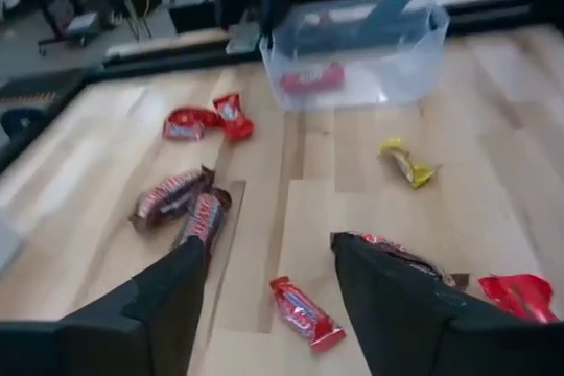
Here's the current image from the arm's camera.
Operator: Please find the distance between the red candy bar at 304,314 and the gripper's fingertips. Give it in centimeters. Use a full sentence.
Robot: From the end effector fingertips to the red candy bar at 304,314 it is 13.7 centimeters.
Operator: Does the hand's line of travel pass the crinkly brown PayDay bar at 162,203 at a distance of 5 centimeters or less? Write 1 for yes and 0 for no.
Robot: 0
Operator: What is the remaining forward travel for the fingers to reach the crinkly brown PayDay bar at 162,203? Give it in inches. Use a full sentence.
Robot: Looking down the gripper's axis, the fingertips are behind the crinkly brown PayDay bar at 162,203 by 7.9 inches.
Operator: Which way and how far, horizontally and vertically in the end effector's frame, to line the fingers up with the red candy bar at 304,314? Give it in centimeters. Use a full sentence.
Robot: The alignment correction needed for the red candy bar at 304,314 in the tool frame is 3.2 centimeters to the right and 10.0 centimeters down.
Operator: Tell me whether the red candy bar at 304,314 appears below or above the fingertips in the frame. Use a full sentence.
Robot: The red candy bar at 304,314 appears below the fingertips in the frame.
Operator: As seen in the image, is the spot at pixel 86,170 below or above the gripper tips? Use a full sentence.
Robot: In the image, the spot at pixel 86,170 is above the gripper tips.
